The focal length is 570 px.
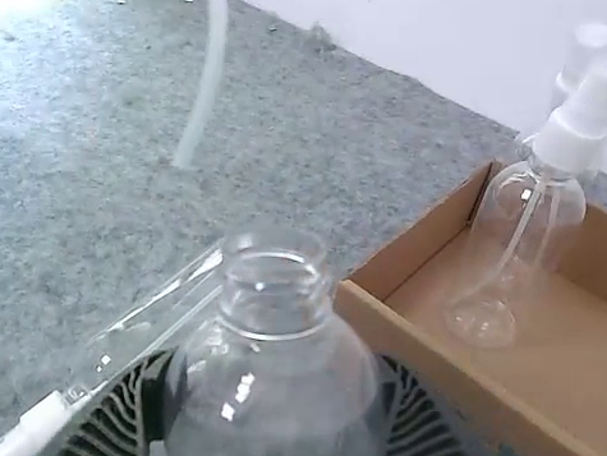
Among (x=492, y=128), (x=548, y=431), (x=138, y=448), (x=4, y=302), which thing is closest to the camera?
(x=138, y=448)

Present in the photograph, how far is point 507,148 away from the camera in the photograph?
46.3 centimetres

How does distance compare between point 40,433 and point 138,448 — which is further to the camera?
point 40,433

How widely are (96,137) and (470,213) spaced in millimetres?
262

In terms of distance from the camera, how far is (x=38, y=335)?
0.926 feet

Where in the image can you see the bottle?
[276, 293]

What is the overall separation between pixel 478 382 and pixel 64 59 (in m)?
0.420

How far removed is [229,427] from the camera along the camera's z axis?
108 mm

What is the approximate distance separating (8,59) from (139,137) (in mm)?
156

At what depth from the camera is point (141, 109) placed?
439mm

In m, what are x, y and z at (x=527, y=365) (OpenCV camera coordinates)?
(0.122, 0.075, 0.315)

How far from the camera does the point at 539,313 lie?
344 mm

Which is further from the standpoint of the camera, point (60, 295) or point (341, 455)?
point (60, 295)

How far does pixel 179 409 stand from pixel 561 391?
10.12 inches

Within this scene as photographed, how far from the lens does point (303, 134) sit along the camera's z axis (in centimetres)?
44.0

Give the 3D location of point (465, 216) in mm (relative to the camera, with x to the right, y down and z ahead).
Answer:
(105, -7, 378)

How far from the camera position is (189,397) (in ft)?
0.366

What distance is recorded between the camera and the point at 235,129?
0.435 m
